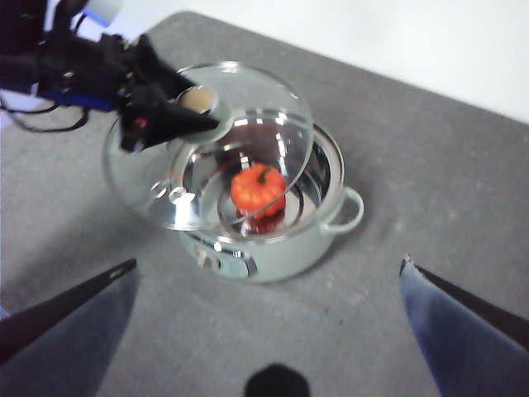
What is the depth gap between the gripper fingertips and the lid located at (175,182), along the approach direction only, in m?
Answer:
~0.359 meters
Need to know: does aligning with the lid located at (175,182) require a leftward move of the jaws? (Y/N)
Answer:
Y
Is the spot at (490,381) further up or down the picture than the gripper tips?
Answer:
down
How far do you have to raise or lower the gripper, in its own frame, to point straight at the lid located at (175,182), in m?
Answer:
0.090 meters down
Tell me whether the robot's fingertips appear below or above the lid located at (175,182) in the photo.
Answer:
below
